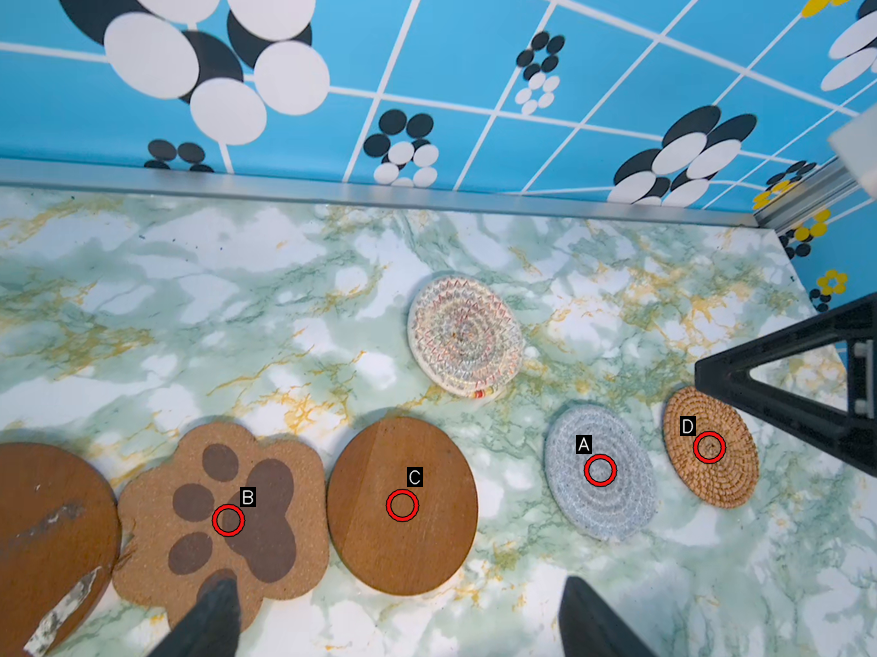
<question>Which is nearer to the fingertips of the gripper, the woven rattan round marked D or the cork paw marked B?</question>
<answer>cork paw</answer>
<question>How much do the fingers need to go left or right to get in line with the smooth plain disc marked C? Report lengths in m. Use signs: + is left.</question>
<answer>-0.008</answer>
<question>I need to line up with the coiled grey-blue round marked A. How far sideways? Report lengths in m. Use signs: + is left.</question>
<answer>-0.174</answer>
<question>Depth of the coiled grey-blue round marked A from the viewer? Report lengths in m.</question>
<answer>0.363</answer>
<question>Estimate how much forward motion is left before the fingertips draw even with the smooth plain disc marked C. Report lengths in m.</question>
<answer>0.163</answer>
